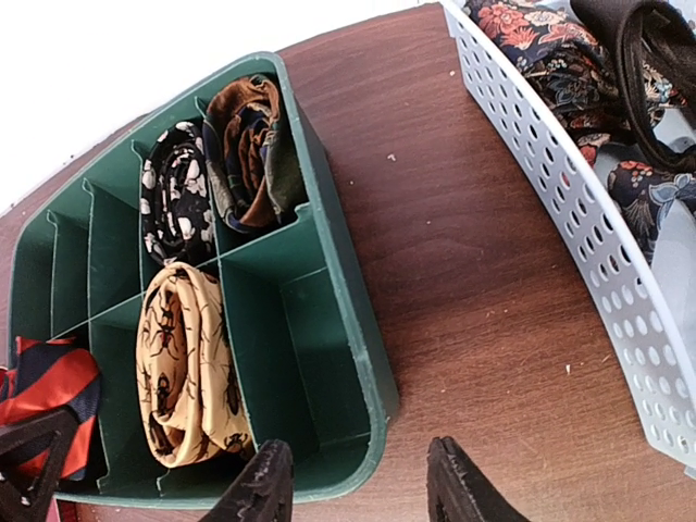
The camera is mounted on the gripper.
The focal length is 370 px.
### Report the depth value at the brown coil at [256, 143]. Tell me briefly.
20 cm or so.

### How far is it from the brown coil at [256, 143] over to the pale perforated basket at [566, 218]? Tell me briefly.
About 17 cm apart.

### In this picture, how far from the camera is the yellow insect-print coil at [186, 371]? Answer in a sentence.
The camera is 16 cm from the yellow insect-print coil at [186, 371].

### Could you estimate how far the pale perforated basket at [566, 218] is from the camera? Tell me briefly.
About 17 cm.

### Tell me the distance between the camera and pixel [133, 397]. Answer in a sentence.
I'd say 20 cm.

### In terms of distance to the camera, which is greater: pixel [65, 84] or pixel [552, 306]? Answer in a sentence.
That's pixel [65, 84].

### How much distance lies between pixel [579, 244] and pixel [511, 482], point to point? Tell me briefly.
About 13 cm apart.

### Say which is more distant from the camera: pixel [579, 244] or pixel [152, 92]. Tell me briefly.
pixel [152, 92]

